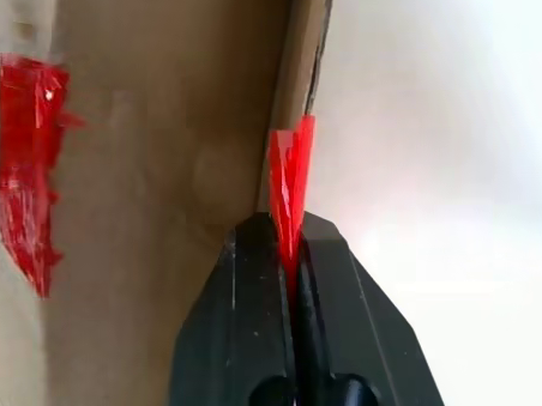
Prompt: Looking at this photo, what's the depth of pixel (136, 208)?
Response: Looks like 9.1 cm.

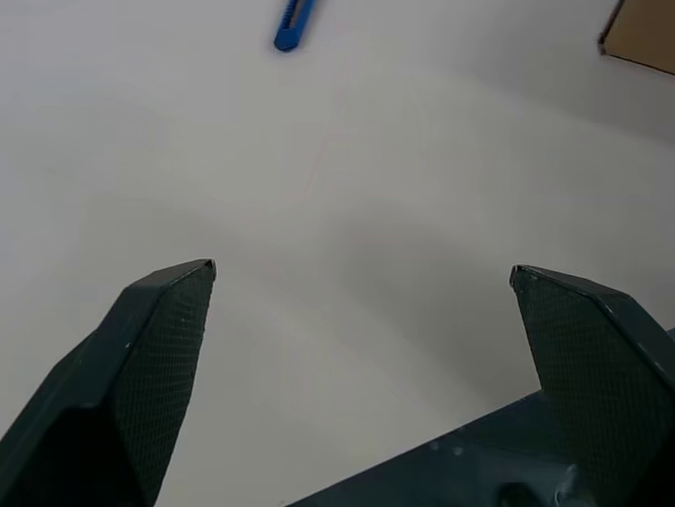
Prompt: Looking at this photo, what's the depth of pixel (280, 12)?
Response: Looks like 21.8 cm.

